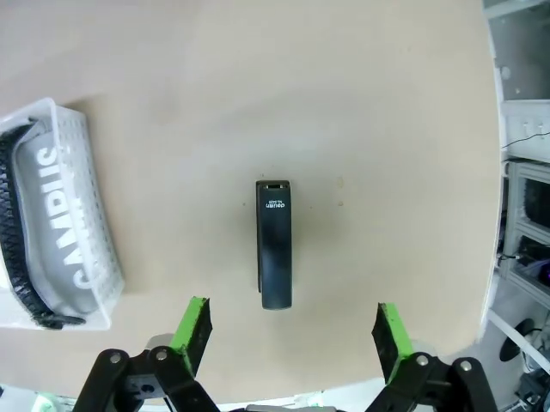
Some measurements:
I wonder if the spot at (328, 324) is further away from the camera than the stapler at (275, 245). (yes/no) Yes
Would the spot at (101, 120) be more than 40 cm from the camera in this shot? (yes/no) No
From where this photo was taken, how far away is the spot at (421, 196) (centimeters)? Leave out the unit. 28.5
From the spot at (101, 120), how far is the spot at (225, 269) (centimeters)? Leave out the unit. 20.0
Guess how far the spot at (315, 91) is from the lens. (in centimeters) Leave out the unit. 26.7
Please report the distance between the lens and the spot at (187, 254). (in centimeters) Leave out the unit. 30.9
